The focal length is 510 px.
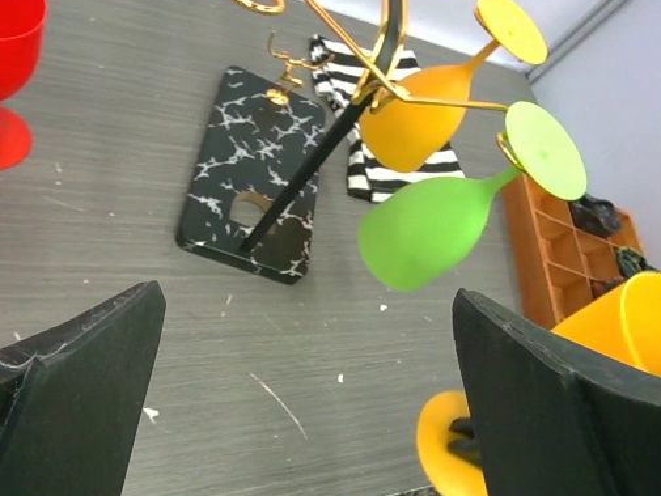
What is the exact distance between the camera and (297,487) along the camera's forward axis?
45.3 cm

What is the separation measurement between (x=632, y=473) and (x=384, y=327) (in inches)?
20.34

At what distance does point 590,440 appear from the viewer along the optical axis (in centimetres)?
7.8

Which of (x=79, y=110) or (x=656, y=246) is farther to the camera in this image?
(x=656, y=246)

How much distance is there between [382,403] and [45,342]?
0.475 metres

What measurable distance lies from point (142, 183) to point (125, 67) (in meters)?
0.156

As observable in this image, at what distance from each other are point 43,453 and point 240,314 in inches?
16.57

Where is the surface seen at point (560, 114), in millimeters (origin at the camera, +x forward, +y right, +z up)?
(1048, 469, 272)

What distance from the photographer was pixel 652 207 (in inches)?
35.20

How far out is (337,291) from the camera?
0.571 meters

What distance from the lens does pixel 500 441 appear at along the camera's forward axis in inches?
4.44

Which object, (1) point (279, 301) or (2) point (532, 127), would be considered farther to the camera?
(1) point (279, 301)

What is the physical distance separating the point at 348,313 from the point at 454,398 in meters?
0.229

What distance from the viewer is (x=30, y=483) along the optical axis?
0.079m

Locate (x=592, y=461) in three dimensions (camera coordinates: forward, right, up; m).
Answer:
(0.078, 0.039, -0.032)

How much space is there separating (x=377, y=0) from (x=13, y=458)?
0.913m

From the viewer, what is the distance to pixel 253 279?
1.721 feet

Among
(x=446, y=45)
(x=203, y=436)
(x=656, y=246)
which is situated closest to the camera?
(x=203, y=436)

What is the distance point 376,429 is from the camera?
1.697 ft

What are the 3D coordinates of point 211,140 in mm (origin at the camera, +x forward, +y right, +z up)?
(556, -131, 118)

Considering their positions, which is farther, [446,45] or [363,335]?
[446,45]

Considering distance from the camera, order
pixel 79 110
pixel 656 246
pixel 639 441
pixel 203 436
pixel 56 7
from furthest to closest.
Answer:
pixel 656 246 > pixel 56 7 > pixel 79 110 > pixel 203 436 > pixel 639 441

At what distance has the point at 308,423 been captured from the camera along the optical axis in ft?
1.591
